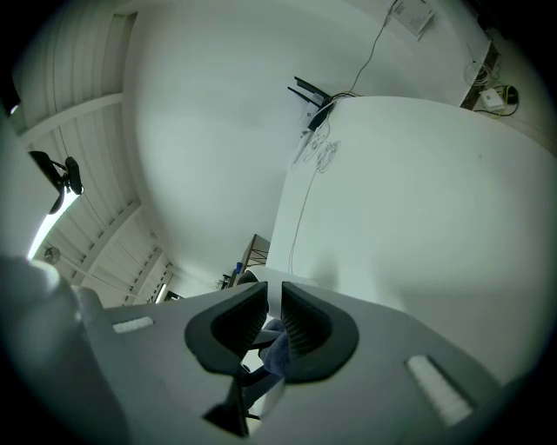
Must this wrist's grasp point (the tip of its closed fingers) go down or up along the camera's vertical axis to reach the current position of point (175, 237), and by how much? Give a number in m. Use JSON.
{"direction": "down", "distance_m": 0.277}

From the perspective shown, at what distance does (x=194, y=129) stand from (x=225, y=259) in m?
2.053

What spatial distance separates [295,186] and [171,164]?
1.358 metres

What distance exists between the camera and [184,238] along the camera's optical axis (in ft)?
6.612

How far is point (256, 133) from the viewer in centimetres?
85.0

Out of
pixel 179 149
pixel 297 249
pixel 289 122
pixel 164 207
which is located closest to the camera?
pixel 297 249

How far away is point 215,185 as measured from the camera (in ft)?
3.969

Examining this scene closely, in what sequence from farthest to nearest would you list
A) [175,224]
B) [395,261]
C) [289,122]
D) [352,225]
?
[175,224] > [289,122] > [352,225] > [395,261]

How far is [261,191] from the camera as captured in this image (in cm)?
119.6

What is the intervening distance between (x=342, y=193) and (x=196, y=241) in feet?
7.751

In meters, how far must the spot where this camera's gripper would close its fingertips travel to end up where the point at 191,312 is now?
0.066

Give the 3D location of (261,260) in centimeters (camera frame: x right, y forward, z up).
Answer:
(-26.1, 196.2, -62.1)

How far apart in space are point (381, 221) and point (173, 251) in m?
3.624

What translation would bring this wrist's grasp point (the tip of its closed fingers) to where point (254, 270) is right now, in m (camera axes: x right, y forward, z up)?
(-0.021, 0.040, -0.006)

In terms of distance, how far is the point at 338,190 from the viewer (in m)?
0.234

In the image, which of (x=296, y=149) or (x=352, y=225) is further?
(x=296, y=149)

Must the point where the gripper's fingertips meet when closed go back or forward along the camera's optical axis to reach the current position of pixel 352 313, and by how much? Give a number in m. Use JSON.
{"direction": "back", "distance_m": 0.050}

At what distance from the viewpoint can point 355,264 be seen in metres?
0.137

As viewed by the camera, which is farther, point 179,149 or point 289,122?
point 179,149

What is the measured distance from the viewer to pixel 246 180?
1136 millimetres

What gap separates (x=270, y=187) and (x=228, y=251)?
4.627 feet

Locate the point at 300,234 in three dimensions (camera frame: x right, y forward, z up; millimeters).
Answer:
(55, 323, -35)

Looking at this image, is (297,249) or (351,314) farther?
(297,249)

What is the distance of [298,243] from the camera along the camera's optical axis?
1.033 ft

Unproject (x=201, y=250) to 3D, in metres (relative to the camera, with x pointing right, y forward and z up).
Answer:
(-1.418, 2.189, -0.567)

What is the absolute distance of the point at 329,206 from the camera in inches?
9.78

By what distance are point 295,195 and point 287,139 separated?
590 millimetres
